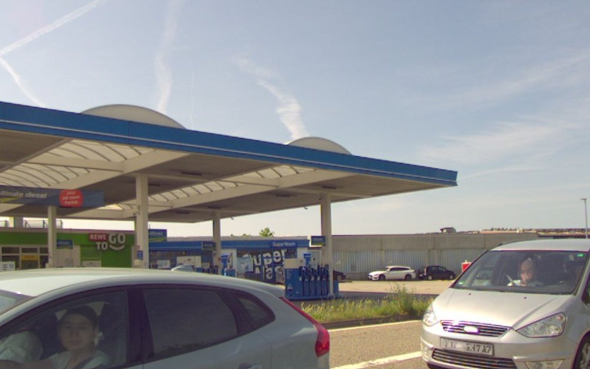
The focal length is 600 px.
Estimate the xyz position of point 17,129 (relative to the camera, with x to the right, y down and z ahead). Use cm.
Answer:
(-708, -138, 1485)

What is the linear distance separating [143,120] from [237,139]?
136 inches

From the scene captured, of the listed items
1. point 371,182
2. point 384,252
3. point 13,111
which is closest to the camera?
point 13,111

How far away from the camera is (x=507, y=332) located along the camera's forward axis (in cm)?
661

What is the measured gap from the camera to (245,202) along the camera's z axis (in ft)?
111

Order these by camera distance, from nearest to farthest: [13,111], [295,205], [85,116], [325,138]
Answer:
[13,111]
[85,116]
[325,138]
[295,205]

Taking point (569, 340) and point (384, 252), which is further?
point (384, 252)

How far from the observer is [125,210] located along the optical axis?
37.8 meters

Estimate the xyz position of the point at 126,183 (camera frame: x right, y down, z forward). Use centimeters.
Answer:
(-716, -6, 2501)

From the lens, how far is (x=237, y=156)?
65.8ft

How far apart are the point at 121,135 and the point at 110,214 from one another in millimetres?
21825

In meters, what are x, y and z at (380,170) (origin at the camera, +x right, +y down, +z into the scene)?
(3.41, -0.51, 25.42)

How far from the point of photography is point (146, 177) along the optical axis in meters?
22.7

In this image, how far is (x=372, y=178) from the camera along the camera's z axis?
27073mm

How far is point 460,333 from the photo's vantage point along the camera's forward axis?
6944mm

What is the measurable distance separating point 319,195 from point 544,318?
2549 centimetres

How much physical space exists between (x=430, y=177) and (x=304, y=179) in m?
5.64

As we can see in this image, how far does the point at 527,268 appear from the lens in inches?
347

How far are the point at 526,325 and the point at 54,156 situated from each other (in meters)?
17.4

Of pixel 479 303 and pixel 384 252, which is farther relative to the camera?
pixel 384 252

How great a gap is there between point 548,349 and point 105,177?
64.0 feet

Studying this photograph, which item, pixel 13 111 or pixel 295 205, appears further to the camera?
pixel 295 205

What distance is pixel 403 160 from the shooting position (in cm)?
2658
